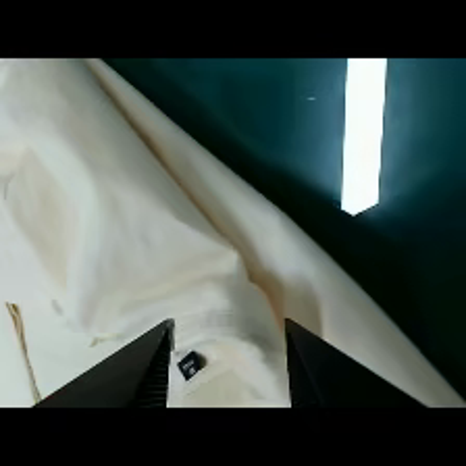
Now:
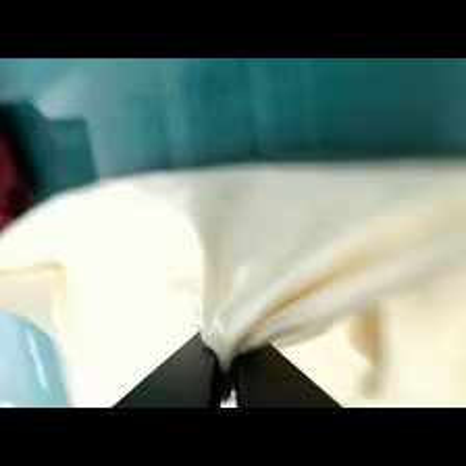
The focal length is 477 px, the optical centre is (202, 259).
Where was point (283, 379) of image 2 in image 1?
on the gripper
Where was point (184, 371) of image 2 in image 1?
on the gripper
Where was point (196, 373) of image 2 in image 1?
on the gripper
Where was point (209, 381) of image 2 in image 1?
on the gripper
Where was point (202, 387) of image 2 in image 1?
on the gripper
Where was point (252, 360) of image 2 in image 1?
on the gripper
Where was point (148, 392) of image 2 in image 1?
on the gripper
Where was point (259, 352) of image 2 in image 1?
on the gripper
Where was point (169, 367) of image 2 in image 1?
on the gripper
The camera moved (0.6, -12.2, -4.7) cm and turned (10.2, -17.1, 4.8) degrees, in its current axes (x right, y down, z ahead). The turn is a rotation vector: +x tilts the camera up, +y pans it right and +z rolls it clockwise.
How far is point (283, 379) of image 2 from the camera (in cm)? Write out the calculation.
In image 1: it moves with the camera, so can't triangulate
Estimated depth: about 11.6 cm
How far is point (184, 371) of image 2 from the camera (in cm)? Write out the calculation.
In image 1: it moves with the camera, so can't triangulate
Estimated depth: about 12.3 cm
